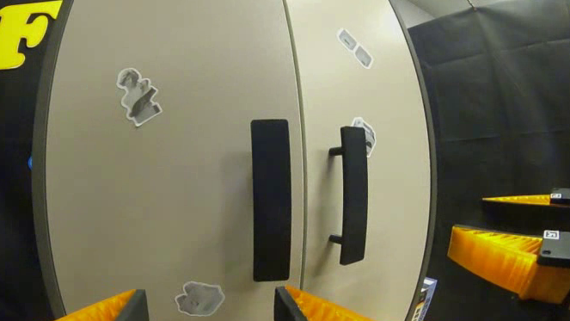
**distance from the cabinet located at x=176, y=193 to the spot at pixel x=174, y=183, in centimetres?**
Estimated: 1.0 cm.

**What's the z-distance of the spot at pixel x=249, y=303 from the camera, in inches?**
Around 9.8 in.

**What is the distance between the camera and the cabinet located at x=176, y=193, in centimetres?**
The cabinet located at x=176, y=193 sits about 23.2 cm away.

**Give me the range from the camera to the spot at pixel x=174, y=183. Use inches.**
9.1 in from the camera.

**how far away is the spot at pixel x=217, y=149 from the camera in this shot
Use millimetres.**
The depth is 247 mm.

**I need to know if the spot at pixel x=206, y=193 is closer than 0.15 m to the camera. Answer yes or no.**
No

